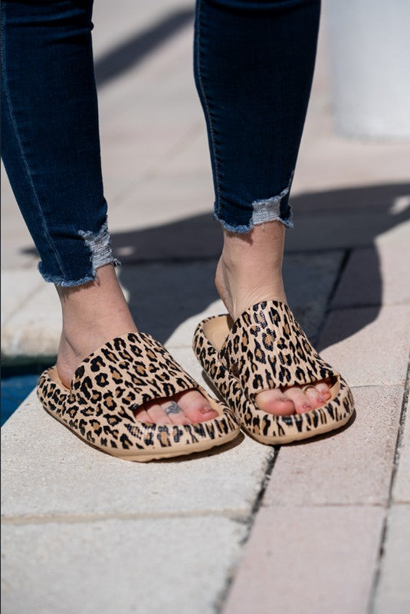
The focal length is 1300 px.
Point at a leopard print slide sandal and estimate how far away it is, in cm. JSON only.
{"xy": [123, 394], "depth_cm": 153.9}
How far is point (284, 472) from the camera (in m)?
1.460
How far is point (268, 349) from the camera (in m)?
1.556
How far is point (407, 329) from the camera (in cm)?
180.2
